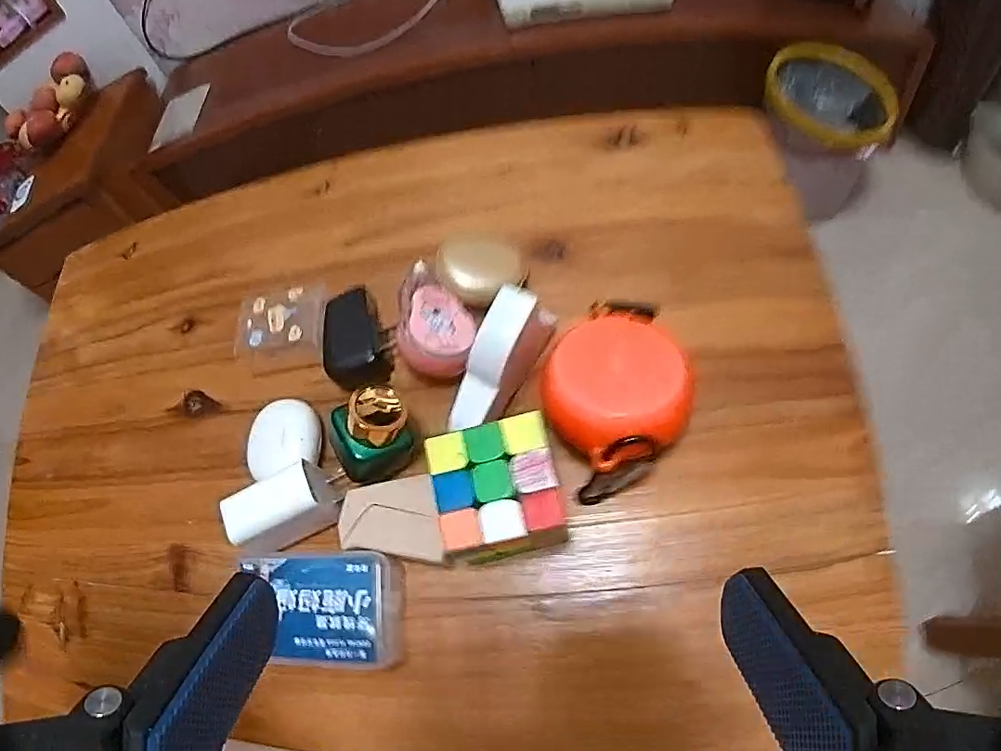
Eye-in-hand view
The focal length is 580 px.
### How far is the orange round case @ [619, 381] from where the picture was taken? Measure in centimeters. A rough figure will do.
About 26 centimeters from the camera.

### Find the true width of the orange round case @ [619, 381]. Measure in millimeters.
About 74 millimeters, judging by the image.

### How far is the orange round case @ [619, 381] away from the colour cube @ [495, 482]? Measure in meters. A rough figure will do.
They're about 0.07 meters apart.

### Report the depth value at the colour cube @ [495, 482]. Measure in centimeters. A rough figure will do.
Roughly 25 centimeters from the viewpoint.

